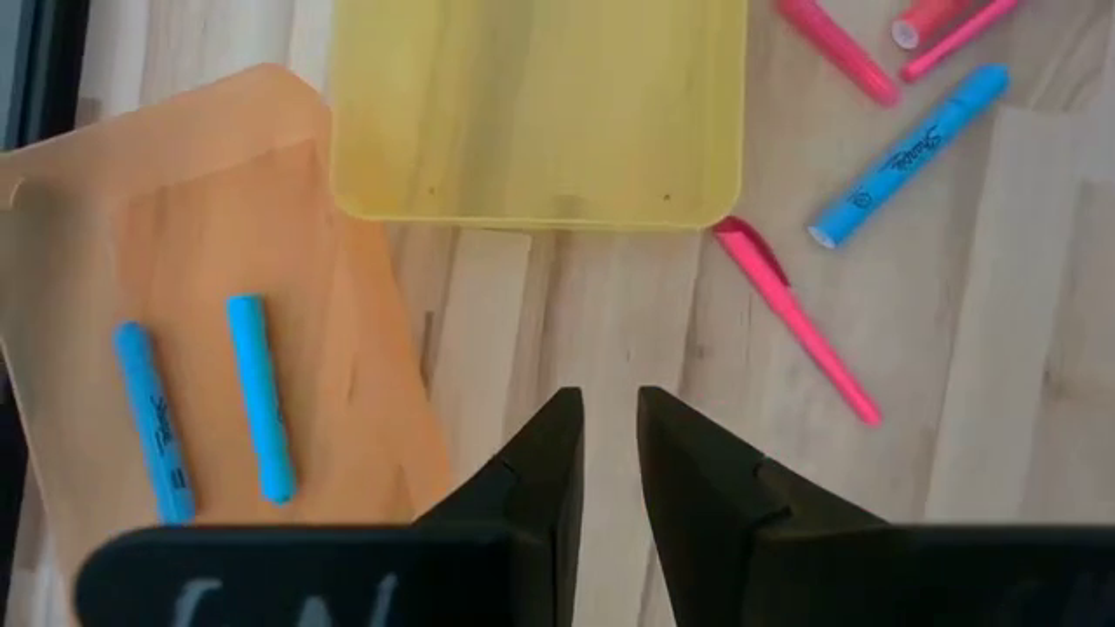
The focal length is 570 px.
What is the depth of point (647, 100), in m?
0.310
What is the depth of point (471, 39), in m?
0.319
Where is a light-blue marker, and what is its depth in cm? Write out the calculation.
Pixel: (246, 305)
Edge pixels: (242, 294), (281, 503)
Apparent size = sqrt((281 - 242)^2 + (503 - 294)^2) = 213 px
Actual size: about 11.9 cm
Distance from the camera = focal length * actual size / apparent size = 570 * 11.9 / 213 = 31.8 cm
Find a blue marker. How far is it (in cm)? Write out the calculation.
Pixel: (985, 86)
Edge pixels: (818, 241), (1004, 68)
Apparent size = sqrt((1004 - 818)^2 + (241 - 68)^2) = 254 px
Actual size: about 12.3 cm
Distance from the camera = focal length * actual size / apparent size = 570 * 12.3 / 254 = 27.6 cm
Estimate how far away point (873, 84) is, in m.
0.292
